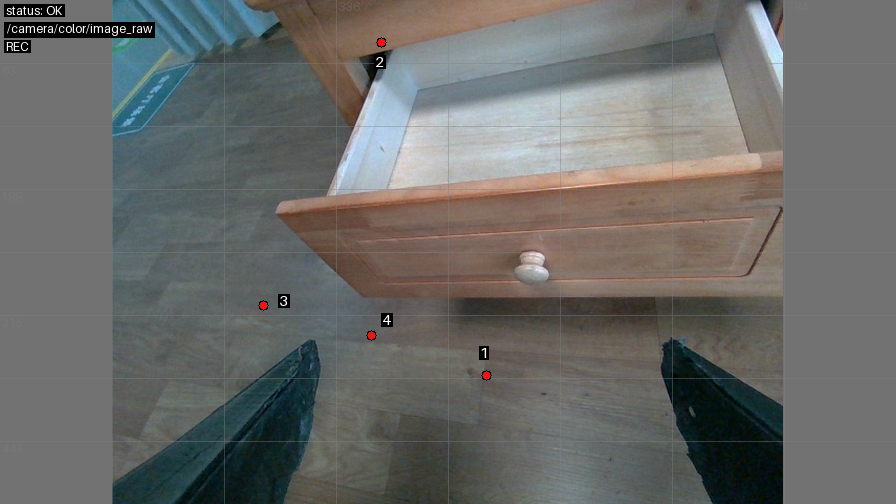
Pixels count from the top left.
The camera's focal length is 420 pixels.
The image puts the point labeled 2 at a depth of 387mm.
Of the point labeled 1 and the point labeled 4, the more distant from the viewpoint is the point labeled 4.
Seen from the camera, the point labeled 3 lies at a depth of 852mm.
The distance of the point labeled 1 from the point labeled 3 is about 499mm.
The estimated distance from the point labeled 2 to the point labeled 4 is 482mm.
